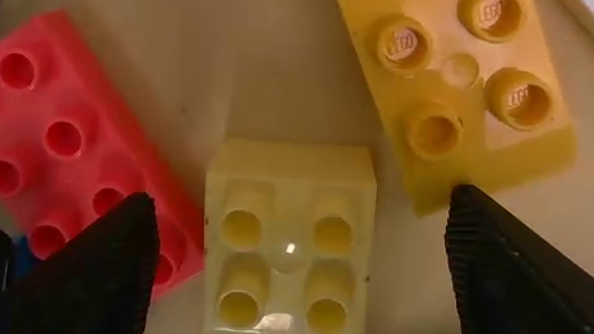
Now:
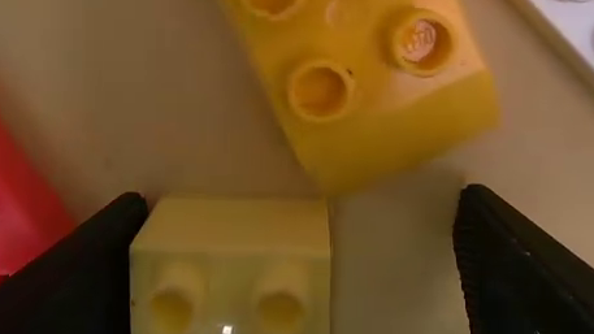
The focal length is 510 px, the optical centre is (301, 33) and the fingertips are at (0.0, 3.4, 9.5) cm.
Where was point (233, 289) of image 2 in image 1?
[294, 212]
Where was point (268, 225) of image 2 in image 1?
[322, 163]
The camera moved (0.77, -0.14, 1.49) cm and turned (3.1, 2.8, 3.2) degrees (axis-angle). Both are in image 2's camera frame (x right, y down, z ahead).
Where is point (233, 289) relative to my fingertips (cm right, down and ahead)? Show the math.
In image 1: (294, 212)
Lens distortion: small
Corrected for the turn = (294, 212) rotated by (-3.1, -2.8, -3.2) degrees = (280, 245)
Disparity in x = 280 - 233 = 47 px
Pixels from centre = 280 - 301 = -21 px
Depth = (focal length · move right - pixels from centre · move ahead) / disparity = (510 · 0.77 - (-21) · 1.49) / 47 = (392.7 - (-31.29)) / 47 = 423.99 / 47 = 9.0 cm
Right of the camera = (x - centre x) · depth / focal length = (233 - 301) · 9.0 / 510 = -1.2 cm
Down from the camera = (y - centre y) · depth / focal length = (289 - 33) · 9.0 / 510 = 4.5 cm
From the fingertips = (right, down, depth) - fingertips = (-1.2, 4.5, 9.0) - (0.0, 3.4, 9.5) = (-1.2, 1.1, -0.5) cm
Between the fingers? yes
